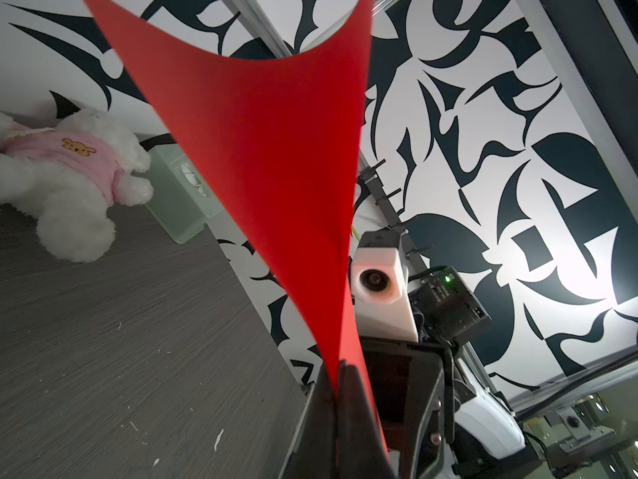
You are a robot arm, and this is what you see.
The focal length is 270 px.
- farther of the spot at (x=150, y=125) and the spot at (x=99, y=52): The spot at (x=150, y=125)
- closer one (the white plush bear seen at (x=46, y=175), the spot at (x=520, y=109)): The white plush bear seen at (x=46, y=175)
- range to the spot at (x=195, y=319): 580 millimetres
